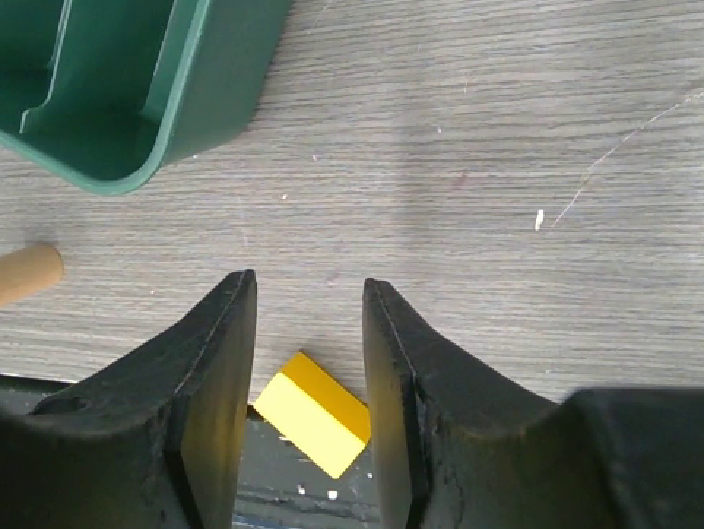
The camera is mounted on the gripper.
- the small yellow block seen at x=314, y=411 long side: 2 inches.
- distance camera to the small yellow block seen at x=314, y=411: 11 inches.
